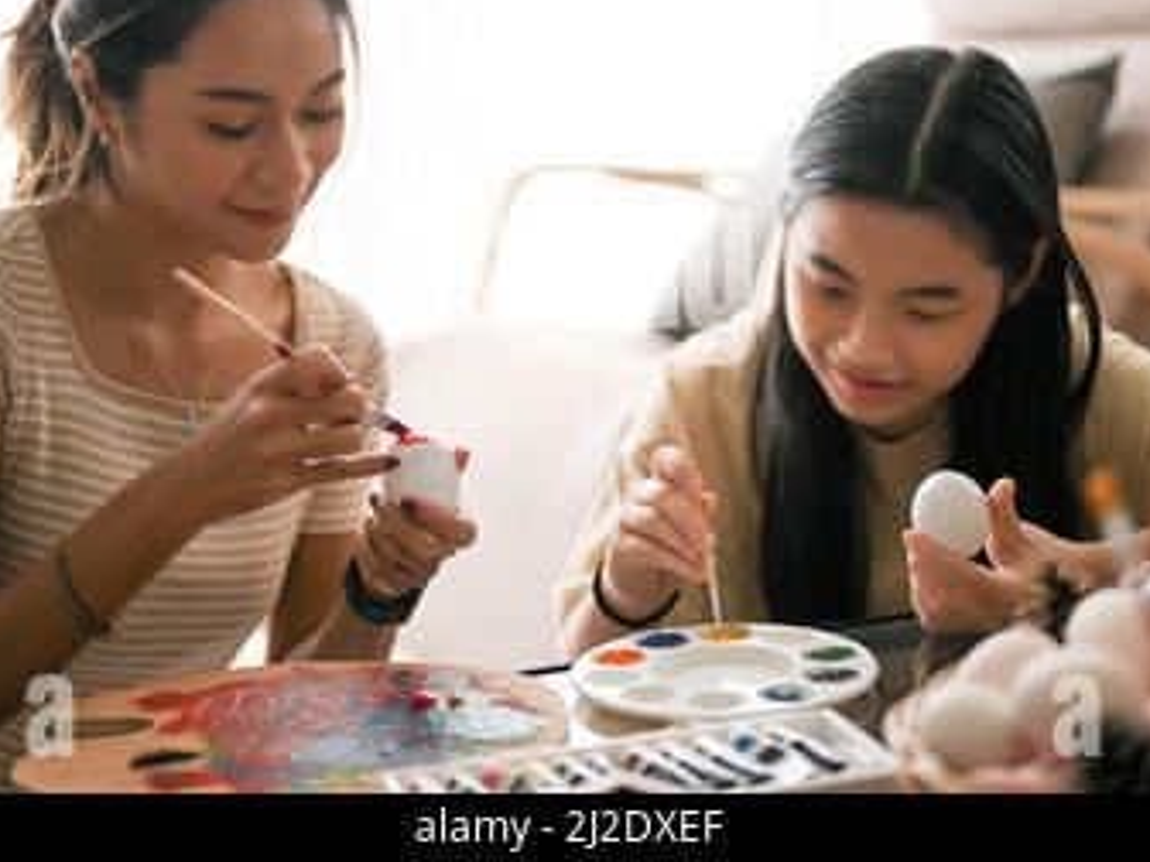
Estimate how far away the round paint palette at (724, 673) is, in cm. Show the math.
Edges: (569, 681), (877, 661)
Actual size ≈ 15.0 cm
Size in the image = √((877 − 569)² + (681 − 661)²) = 309 px
Focal length ≈ 1980 px
Depth = focal length × actual size / size in the image = 1980 × 15.0 / 309 = 96.1 cm
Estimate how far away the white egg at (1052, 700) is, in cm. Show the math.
Edges: (1015, 721), (1134, 670)
Actual size ≈ 4.6 cm
Size in the image = √((1134 − 1015)² + (721 − 670)²) = 129 px
Depth = focal length × actual size / size in the image = 1980 × 4.6 / 129 = 70.6 cm
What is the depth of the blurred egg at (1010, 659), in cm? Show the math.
Edges: (954, 675), (1058, 645)
Actual size ≈ 4.1 cm
Size in the image = √((1058 − 954)² + (675 − 645)²) = 108 px
Depth = focal length × actual size / size in the image = 1980 × 4.1 / 108 = 75.2 cm
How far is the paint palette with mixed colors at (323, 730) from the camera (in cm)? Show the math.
Edges: (26, 754), (560, 740)
Actual size ≈ 24.0 cm
Size in the image = √((560 − 26)² + (754 − 740)²) = 534 px
Depth = focal length × actual size / size in the image = 1980 × 24.0 / 534 = 89.0 cm
